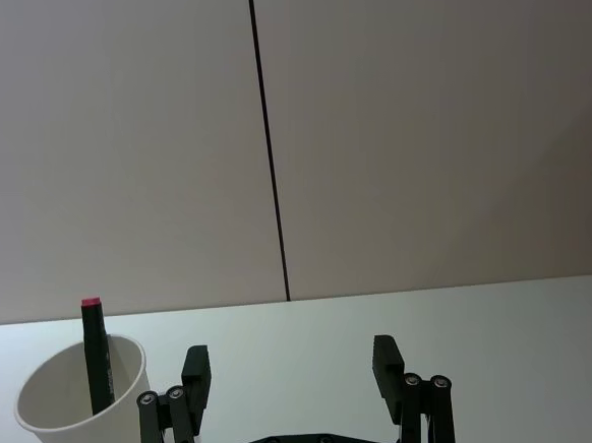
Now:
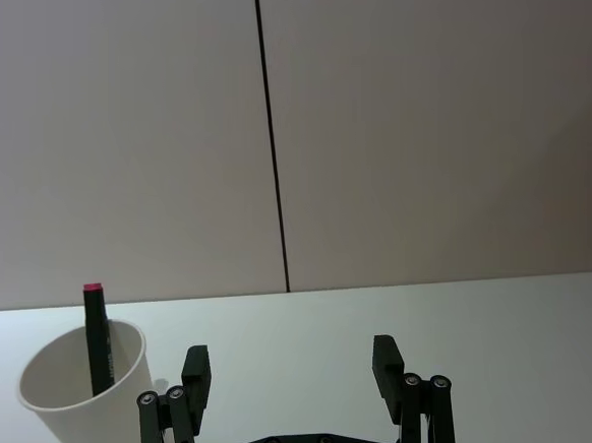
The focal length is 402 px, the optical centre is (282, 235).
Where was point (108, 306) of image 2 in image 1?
[106, 319]
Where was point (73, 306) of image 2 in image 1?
[72, 319]
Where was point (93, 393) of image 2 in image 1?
[92, 412]
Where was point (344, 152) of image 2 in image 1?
[341, 159]
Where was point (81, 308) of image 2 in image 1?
[80, 322]
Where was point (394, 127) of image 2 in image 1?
[391, 132]
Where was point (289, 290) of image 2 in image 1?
[289, 298]
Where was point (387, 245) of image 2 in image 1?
[386, 250]
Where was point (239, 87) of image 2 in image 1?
[234, 96]
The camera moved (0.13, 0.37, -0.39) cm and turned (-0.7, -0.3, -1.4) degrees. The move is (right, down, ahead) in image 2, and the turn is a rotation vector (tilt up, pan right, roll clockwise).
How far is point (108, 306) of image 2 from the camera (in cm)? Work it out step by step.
Same point in image 1: (106, 319)
Lens distortion: small
With the camera's turn undone = (106, 319) rotated by (0.7, 0.3, 1.4) degrees = (107, 309)
Shift in y = 309 - 306 = 3 px, too small to triangulate
Estimated depth ≈ 54.6 cm
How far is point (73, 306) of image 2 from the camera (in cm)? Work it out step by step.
Same point in image 1: (72, 319)
Lens distortion: small
With the camera's turn undone = (72, 319) rotated by (0.7, 0.3, 1.4) degrees = (73, 309)
Shift in y = 309 - 306 = 3 px, too small to triangulate
Estimated depth ≈ 54.8 cm
